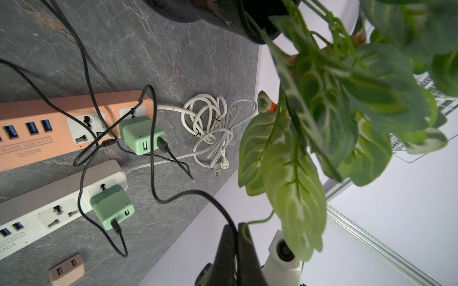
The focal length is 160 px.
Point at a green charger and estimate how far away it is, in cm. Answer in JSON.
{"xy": [112, 204], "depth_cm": 23.0}
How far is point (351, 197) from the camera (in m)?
0.611
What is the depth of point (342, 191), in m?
0.575
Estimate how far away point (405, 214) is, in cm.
50.5
